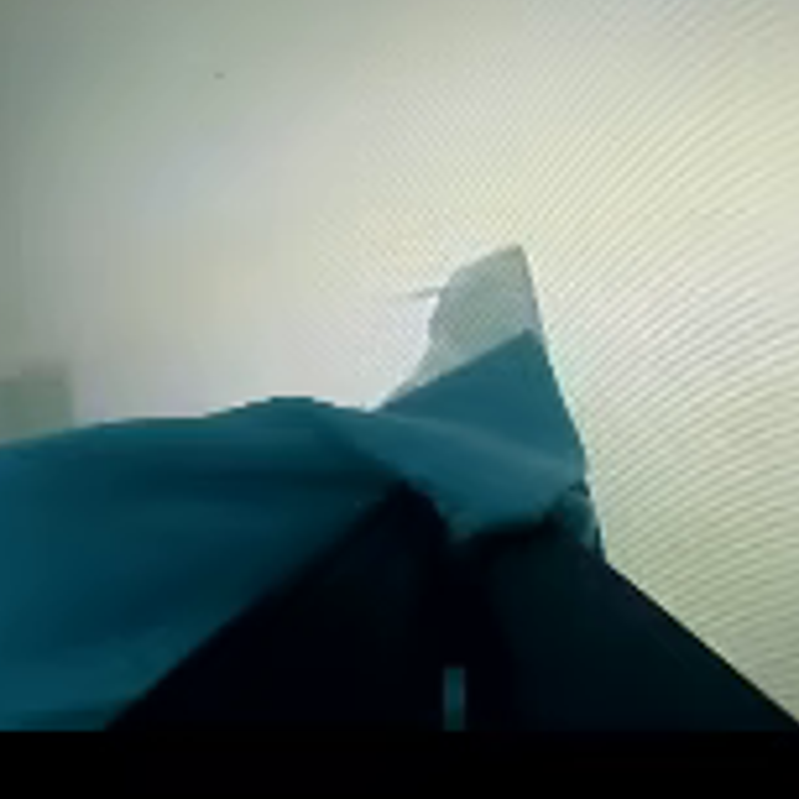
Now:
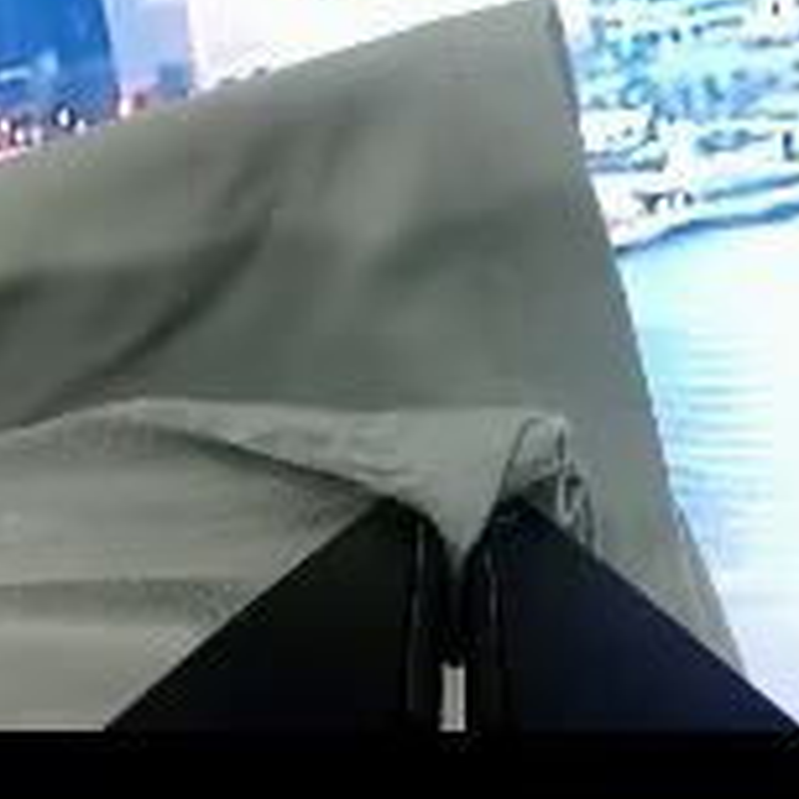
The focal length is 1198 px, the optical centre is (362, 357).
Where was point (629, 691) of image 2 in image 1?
on the gripper
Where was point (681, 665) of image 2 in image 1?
on the gripper
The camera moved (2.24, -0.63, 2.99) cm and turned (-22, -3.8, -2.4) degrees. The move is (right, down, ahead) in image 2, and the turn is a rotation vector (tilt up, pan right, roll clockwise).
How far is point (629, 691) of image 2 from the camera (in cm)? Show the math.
Same point in image 1: it moves with the camera, so can't triangulate
Estimated depth ≈ 10.8 cm
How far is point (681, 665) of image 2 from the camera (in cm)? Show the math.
Same point in image 1: it moves with the camera, so can't triangulate
Estimated depth ≈ 11.3 cm
